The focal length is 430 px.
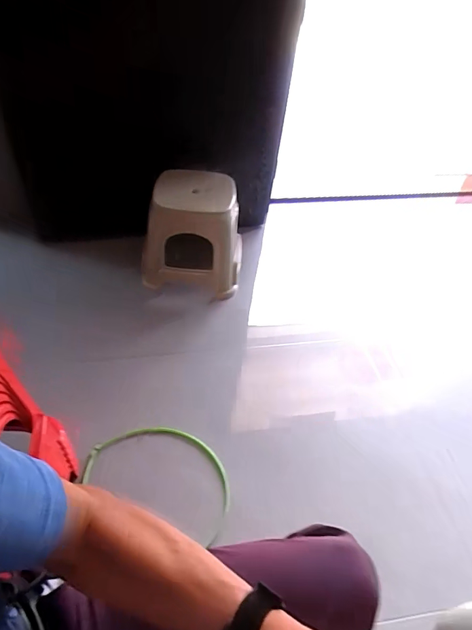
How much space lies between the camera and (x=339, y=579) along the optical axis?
470mm

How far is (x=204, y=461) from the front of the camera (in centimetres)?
104.9

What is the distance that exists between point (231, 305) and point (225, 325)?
7.0 cm

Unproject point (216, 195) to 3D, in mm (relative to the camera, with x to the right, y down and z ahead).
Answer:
(-59, -346, 1275)

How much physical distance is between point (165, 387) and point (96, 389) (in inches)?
9.00

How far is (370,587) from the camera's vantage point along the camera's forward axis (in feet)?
1.514

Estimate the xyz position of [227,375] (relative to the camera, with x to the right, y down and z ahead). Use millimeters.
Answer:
(-27, 182, 1261)

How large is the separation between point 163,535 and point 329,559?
9.17 inches

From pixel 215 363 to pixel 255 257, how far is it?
74.3 cm

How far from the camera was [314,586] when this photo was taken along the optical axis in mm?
471

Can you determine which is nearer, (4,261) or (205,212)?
(205,212)

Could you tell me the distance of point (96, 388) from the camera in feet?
4.326

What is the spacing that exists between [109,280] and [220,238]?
0.479 metres

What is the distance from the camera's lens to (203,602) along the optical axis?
12.13 inches

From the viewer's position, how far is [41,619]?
0.398 metres

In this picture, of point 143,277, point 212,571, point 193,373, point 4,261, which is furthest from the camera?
point 4,261

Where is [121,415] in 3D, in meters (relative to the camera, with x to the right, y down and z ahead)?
(-0.382, 0.333, 1.364)

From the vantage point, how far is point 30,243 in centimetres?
164.6

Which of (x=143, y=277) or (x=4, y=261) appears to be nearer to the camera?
(x=143, y=277)

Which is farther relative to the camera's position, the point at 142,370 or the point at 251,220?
the point at 251,220

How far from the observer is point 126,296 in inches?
59.40

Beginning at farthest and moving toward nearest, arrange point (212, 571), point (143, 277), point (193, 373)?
point (143, 277) > point (193, 373) > point (212, 571)

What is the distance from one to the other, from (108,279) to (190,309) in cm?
34.3
